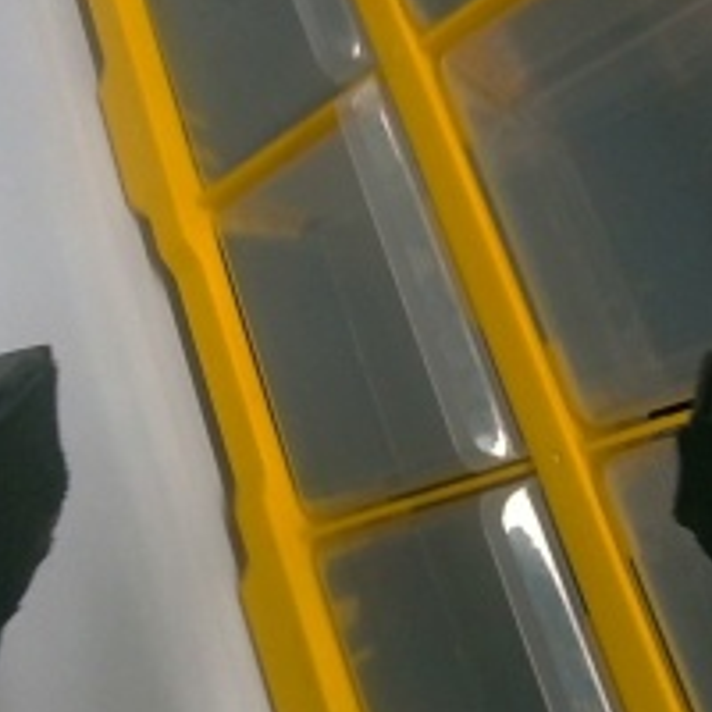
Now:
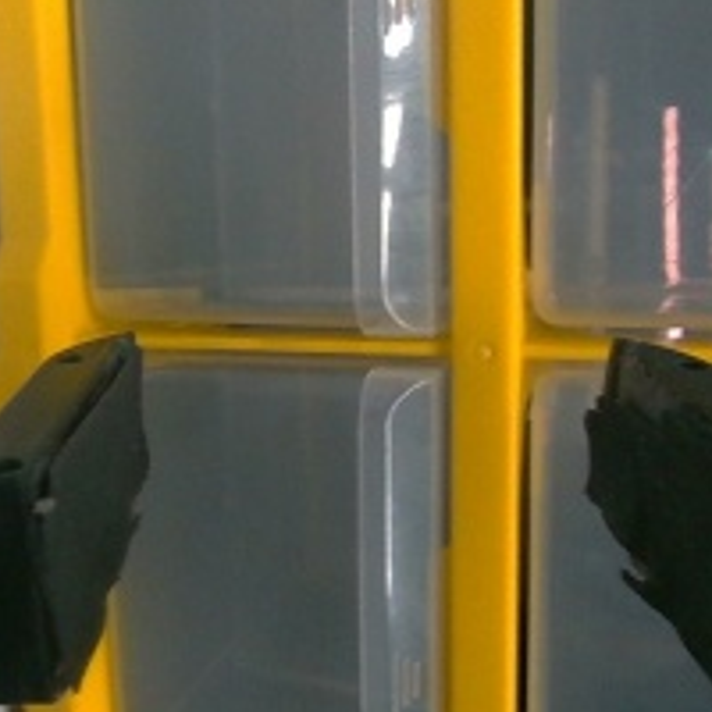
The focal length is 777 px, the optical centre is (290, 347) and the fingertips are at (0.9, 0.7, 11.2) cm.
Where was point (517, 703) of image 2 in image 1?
out of view
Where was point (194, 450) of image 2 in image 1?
[396, 596]
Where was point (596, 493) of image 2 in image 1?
[687, 515]
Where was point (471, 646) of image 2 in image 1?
[633, 686]
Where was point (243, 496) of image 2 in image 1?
[437, 621]
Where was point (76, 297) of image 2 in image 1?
[292, 508]
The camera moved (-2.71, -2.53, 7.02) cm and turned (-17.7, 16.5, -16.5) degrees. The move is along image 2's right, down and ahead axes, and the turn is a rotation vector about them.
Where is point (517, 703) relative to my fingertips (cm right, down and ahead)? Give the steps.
Same point in image 1: out of view, so can't triangulate
Depth by eye ≈ 14.8 cm
Right of the camera = (x − centre x) × depth ÷ focal length = (517 − 290) × 14.8 ÷ 777 = 4.3 cm
Down from the camera = (y − centre y) × depth ÷ focal length = (703 − 347) × 14.8 ÷ 777 = 6.8 cm
Offset = (right, down, depth) − fingertips = (4.3, 6.8, 14.8) − (0.9, 0.7, 11.2) = (3.4, 6.1, 3.6) cm
Between the fingers? no
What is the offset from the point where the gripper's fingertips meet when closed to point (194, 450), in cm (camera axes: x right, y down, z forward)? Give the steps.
Same point in image 1: (396, 596)
Lens distortion: small
Without the rotation = (396, 596) rotated by (17.7, -16.5, 16.5) degrees = (134, 338)
Disparity in y = 338 − 450 = -112 px
Pixels from centre = 338 − 347 = -9 px
Depth = (focal length × move down − pixels from centre × move ahead) ÷ disparity = (777 × (-2.53) − (-9) × 7.02) ÷ (-112) = (-1965.81 − (-63.18)) ÷ (-112) = -1902.63 ÷ (-112) = 17.0 cm
Right of the camera = (x − centre x) × depth ÷ focal length = (194 − 290) × 17.0 ÷ 777 = -2.1 cm
Down from the camera = (y − centre y) × depth ÷ focal length = (450 − 347) × 17.0 ÷ 777 = 2.3 cm
Offset = (right, down, depth) − fingertips = (-2.1, 2.3, 17.0) − (0.9, 0.7, 11.2) = (-3.0, 1.6, 5.8) cm
Between the fingers? no
